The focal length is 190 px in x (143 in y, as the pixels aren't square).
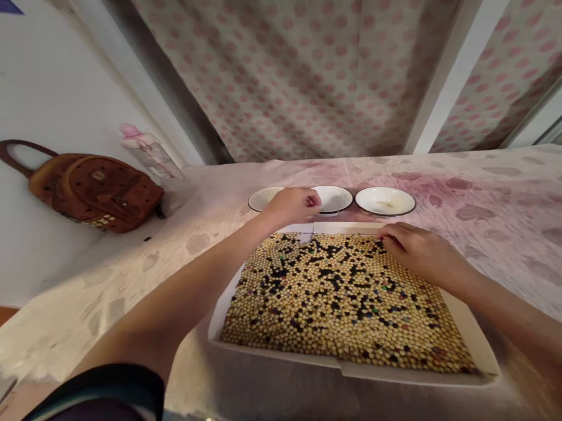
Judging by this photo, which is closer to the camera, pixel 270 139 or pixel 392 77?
pixel 392 77

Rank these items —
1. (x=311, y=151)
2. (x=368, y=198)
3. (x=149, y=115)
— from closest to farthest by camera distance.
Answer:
(x=368, y=198)
(x=149, y=115)
(x=311, y=151)

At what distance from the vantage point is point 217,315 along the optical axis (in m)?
0.270

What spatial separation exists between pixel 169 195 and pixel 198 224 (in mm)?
214

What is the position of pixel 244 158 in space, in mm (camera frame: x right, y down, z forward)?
(-158, -300, 843)

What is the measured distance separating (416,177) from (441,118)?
22.0 cm

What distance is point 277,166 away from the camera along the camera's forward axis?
0.635m

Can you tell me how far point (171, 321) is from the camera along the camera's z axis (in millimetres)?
205

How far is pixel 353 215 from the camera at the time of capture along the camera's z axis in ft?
1.354

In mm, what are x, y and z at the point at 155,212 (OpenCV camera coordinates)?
(-323, 8, 509)

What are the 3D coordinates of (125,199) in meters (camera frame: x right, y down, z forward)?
(-0.347, -0.034, 0.442)

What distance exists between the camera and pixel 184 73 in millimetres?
560

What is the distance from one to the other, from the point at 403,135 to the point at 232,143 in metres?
0.631

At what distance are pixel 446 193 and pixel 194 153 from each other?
0.798 metres

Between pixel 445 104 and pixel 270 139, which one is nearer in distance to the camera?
pixel 445 104

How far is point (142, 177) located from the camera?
481 millimetres

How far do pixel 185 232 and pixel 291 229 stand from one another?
0.247 meters

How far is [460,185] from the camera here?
17.42 inches

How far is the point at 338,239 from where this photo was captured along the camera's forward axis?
0.360 m

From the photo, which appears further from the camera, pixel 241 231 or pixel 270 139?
pixel 270 139

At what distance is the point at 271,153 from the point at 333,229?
1.851ft

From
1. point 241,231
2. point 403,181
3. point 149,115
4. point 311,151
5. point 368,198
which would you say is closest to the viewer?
point 241,231

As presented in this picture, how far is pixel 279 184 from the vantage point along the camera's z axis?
549mm
